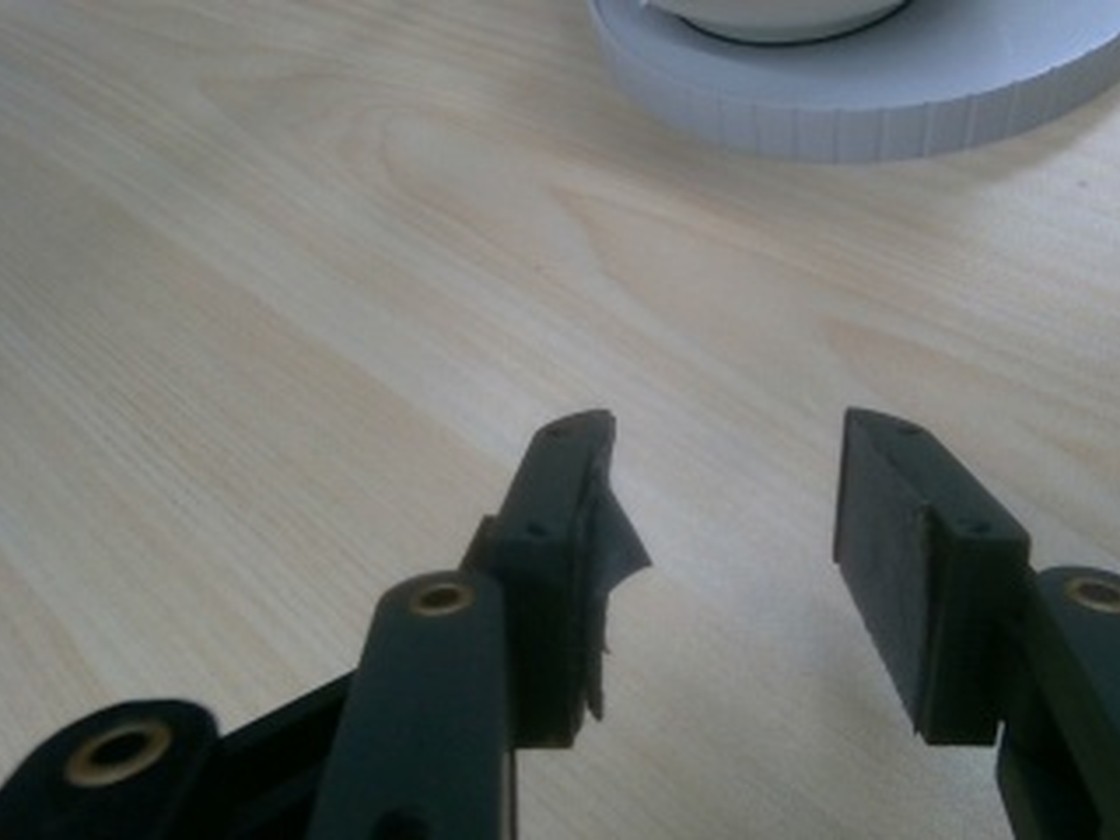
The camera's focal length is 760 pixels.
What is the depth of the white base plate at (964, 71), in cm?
19.3
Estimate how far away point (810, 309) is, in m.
0.165
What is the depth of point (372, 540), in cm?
15.4
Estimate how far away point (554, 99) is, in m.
0.223
